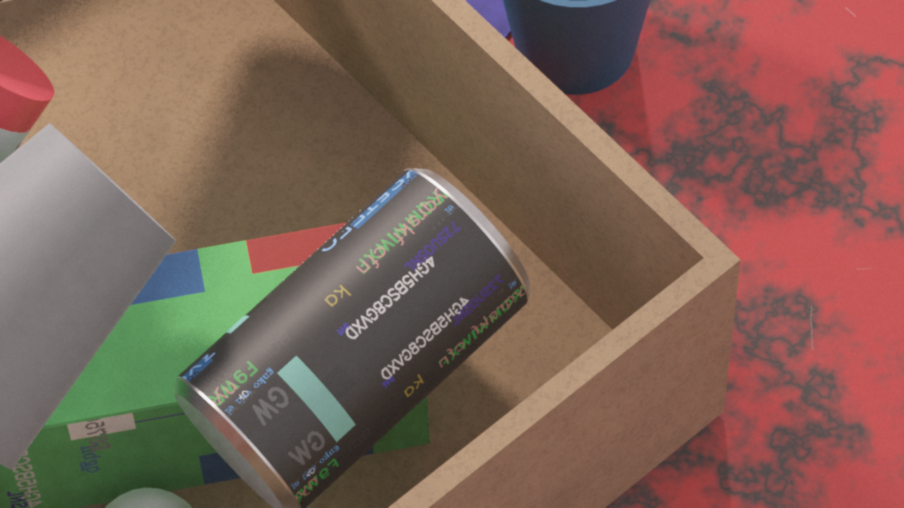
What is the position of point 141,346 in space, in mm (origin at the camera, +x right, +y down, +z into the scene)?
(-115, 35, 1262)

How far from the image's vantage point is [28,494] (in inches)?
50.81

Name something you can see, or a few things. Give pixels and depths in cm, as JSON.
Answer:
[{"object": "can", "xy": [354, 339], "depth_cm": 119.7}]

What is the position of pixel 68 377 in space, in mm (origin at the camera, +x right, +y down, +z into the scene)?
(-135, 44, 1199)

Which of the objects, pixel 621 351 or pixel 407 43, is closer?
pixel 621 351

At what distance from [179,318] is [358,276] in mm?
96

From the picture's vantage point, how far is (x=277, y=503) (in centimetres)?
121.1

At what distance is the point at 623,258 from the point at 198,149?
0.20 meters

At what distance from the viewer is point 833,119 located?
1395mm

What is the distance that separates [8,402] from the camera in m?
1.18

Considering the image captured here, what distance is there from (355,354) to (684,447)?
7.13 inches

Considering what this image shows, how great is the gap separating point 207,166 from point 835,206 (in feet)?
0.84

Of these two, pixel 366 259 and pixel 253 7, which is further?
pixel 253 7

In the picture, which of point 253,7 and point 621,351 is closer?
point 621,351

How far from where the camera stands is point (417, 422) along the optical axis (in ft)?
4.27

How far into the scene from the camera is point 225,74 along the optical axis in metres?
1.41

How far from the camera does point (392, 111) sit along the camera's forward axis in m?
1.39

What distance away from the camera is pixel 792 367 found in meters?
1.34
